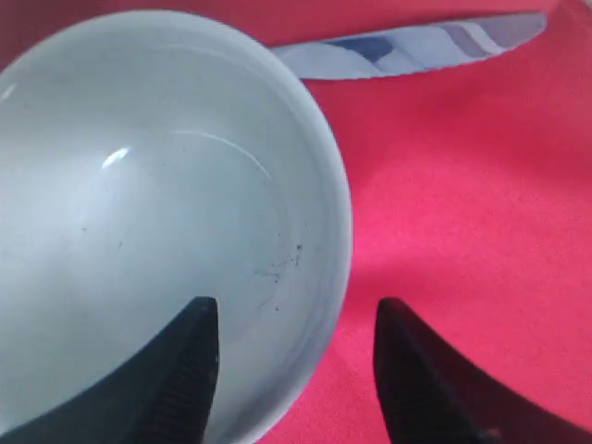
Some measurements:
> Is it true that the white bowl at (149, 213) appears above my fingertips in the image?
yes
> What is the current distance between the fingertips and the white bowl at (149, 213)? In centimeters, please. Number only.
8.2
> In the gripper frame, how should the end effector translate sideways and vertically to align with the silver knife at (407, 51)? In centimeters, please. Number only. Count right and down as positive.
(4.0, -6.7)
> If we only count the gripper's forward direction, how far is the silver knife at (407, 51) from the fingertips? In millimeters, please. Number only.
72
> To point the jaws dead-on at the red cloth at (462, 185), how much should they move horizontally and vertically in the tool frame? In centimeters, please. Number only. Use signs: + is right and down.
(5.6, -2.5)
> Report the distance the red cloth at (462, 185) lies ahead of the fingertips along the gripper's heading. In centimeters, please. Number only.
4.6
